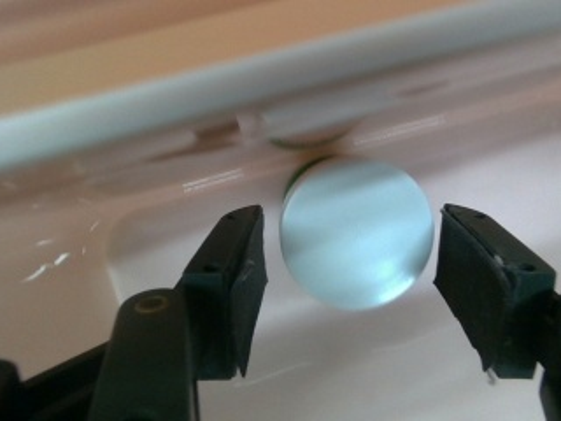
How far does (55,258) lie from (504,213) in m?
0.180

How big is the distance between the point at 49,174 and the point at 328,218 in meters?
0.114

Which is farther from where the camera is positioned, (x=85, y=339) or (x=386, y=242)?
(x=85, y=339)

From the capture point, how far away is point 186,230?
0.152 m

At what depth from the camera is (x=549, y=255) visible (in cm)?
15.2

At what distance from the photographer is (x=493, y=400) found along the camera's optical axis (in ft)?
0.529

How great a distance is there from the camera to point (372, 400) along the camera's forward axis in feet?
0.531

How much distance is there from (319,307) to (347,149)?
0.065 meters

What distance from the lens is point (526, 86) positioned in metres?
0.142

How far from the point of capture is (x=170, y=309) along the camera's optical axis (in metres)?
0.067

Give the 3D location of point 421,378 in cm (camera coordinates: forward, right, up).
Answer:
(16.0, 6.2, -7.3)

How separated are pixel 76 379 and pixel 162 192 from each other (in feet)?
0.302

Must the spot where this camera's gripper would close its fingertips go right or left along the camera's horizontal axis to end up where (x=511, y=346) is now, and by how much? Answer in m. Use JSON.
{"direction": "right", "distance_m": 0.024}

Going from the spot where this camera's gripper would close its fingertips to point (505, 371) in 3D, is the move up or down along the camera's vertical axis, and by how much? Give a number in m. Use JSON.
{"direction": "down", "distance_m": 0.024}

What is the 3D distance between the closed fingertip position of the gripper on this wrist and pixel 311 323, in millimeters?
61

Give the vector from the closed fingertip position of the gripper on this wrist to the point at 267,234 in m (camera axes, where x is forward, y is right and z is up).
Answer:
(0.041, -0.025, -0.002)

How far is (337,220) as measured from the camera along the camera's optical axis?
0.084m

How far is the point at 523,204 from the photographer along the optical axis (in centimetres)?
14.9

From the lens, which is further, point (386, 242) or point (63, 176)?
point (63, 176)

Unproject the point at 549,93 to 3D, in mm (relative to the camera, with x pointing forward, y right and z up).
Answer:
(142, 108, 47)

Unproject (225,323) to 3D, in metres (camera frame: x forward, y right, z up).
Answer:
(0.075, -0.010, -0.022)

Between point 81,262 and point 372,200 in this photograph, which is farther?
point 81,262

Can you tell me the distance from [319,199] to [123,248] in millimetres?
99

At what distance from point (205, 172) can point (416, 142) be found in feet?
0.272

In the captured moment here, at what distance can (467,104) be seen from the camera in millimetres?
143
